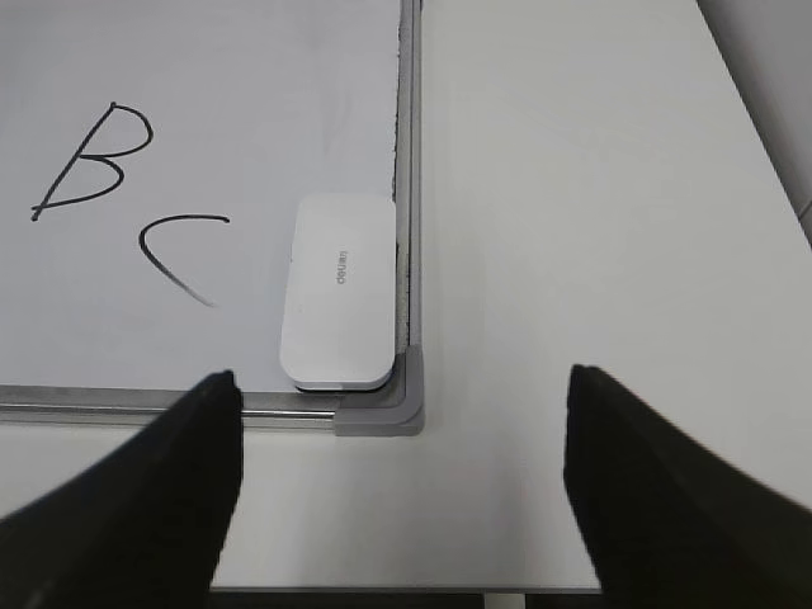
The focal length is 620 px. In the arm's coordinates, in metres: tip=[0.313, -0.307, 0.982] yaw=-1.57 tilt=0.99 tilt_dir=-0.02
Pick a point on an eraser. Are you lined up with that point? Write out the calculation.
Eraser: at (340, 289)
Going straight down, the gripper lands at: (378, 567)
Gap right in the picture ≈ -0.023 m
Gap up in the picture ≈ 0.142 m
Picture right, in the arm's axes = (cos(yaw), sin(yaw)) = (cos(-1.57), sin(-1.57)) = (0.001, -1.000)
Picture up, in the arm's axes = (-sin(yaw), cos(yaw)) = (1.000, 0.001)
Move = gap right · picture right + gap up · picture up = -0.023 · (0.001, -1.000) + 0.142 · (1.000, 0.001) = (0.142, 0.023) m
New position = tip + move = (0.313, -0.307) + (0.142, 0.023) = (0.455, -0.284) m
Length of the move = √(0.142² + 0.023²) = 0.144 m
Lined up (within 0.02 m)? 0.144 ≥ 0.02, so no
